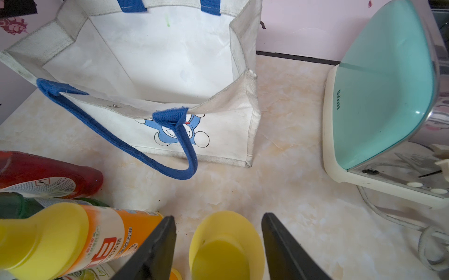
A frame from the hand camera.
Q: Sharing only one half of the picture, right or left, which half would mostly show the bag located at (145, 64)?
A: left
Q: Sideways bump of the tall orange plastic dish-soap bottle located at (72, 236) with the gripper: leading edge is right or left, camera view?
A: left
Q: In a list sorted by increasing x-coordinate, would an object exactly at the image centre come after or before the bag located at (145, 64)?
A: after
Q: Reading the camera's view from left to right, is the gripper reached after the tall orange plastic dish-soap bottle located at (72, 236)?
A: yes
